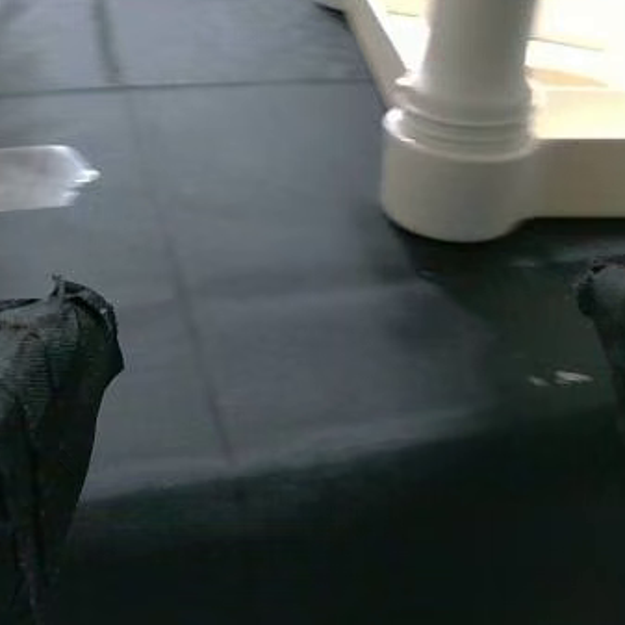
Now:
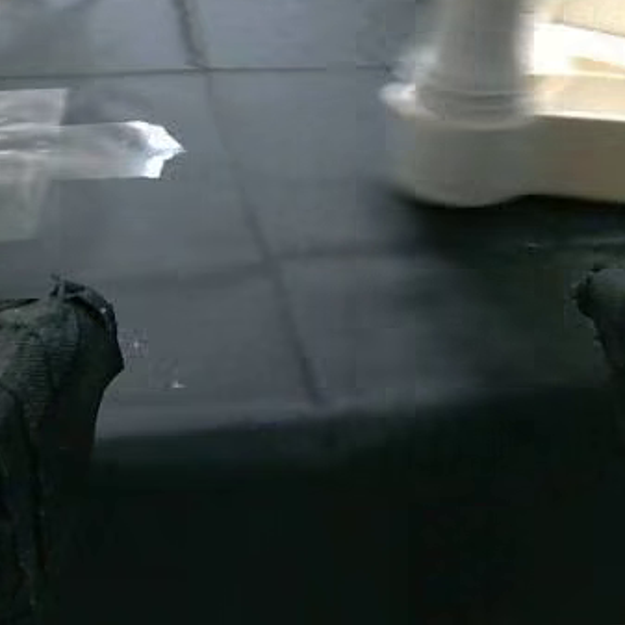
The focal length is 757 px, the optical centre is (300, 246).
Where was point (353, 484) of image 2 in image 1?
[274, 553]
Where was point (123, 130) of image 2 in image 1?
[30, 156]
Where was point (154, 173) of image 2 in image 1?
[64, 203]
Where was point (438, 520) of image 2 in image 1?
[369, 583]
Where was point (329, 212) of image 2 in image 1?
[251, 242]
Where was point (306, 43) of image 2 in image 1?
[233, 56]
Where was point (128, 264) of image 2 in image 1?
hidden
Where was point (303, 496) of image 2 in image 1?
[218, 570]
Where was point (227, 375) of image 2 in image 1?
[133, 436]
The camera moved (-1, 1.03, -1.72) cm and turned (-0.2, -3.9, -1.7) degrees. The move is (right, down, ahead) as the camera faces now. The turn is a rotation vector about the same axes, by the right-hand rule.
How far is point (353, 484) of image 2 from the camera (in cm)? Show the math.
In image 1: (274, 553)
Lens distortion: small
Without the rotation = (274, 553) rotated by (0.2, 3.9, 1.7) degrees = (316, 550)
Disparity in y = 550 - 484 = 66 px
Pixels from centre = 550 - 246 = 304 px
Depth = (focal length · move down - pixels from centre · move ahead) / disparity = (757 · 1.03 - 304 · (-1.72)) / 66 = (779.71 - (-522.88)) / 66 = 1302.59 / 66 = 19.7 cm
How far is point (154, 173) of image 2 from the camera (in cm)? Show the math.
In image 1: (64, 203)
Lens distortion: small
Without the rotation = (64, 203) rotated by (0.2, 3.9, 1.7) degrees = (121, 195)
Disparity in x = 121 - 154 = -33 px
Pixels from centre = 121 - 300 = -179 px
Depth = (focal length · move right - pixels from centre · move ahead) / disparity = (757 · (-1) - (-179) · (-1.72)) / (-33) = (-757 - 307.88) / (-33) = -1064.88 / (-33) = 32.3 cm
